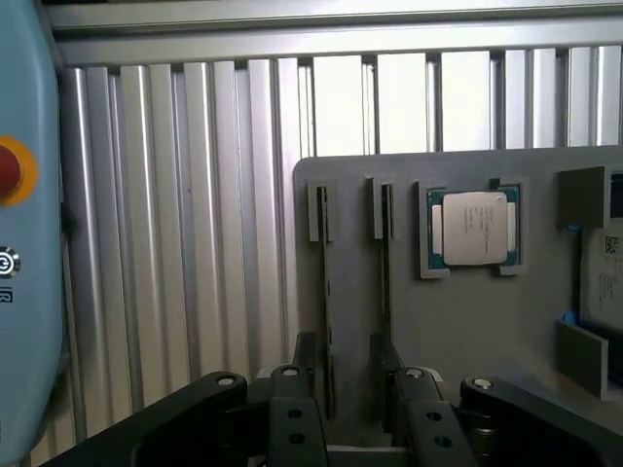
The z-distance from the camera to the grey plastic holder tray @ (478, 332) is 239 mm.
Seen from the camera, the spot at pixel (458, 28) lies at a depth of 237 mm.
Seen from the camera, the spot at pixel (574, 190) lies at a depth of 218 mm.
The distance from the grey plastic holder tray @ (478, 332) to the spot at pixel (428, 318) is 33 mm.
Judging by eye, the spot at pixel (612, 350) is 208 mm from the camera.
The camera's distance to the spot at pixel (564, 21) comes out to 237 mm.
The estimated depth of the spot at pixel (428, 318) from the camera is 239 mm.
